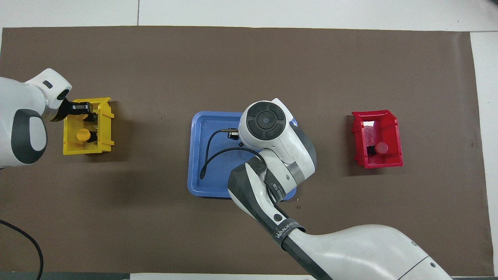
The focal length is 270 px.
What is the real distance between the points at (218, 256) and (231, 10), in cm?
80.7
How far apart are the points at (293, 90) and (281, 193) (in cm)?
47.7
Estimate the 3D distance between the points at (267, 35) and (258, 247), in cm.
68.5
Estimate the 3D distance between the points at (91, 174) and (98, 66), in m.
0.35
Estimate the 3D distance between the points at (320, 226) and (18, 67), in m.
1.12
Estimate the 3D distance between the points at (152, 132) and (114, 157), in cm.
14.1
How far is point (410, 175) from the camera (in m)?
0.84
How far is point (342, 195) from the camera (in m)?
0.84
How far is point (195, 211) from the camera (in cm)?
83.7
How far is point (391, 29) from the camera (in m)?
0.90
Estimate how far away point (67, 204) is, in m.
0.84
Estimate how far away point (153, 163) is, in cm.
84.9
